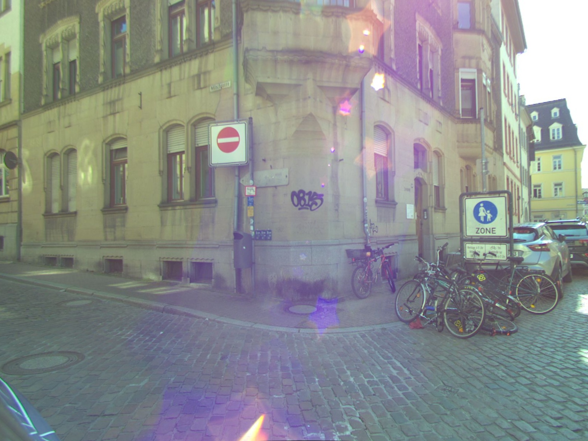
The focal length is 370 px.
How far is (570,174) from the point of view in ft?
123

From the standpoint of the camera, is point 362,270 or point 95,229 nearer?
point 362,270

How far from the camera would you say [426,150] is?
11.7 meters

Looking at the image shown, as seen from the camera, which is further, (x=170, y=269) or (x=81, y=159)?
(x=81, y=159)

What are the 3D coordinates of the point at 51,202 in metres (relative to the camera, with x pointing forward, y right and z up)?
(12.33, -7.93, 0.57)

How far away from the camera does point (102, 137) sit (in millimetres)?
10505

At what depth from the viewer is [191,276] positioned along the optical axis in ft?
28.2

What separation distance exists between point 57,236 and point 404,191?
35.1ft

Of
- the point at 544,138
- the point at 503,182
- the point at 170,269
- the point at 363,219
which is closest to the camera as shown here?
the point at 363,219

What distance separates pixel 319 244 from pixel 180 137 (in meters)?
4.53

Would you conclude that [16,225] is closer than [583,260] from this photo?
No

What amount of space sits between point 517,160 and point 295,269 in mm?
27073

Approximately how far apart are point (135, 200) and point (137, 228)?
0.72 m

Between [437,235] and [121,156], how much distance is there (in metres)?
10.1

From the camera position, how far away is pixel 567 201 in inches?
1481

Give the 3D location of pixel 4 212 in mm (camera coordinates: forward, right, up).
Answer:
(13688, -10463, 263)

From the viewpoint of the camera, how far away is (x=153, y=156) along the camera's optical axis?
30.7 ft

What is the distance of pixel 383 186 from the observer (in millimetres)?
9716

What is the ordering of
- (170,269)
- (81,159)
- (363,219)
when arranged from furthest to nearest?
1. (81,159)
2. (170,269)
3. (363,219)

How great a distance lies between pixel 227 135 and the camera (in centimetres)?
766

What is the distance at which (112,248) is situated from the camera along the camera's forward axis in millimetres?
10136

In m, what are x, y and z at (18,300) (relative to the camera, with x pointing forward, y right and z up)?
(7.01, -5.09, -1.44)

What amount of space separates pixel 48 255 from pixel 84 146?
371 cm
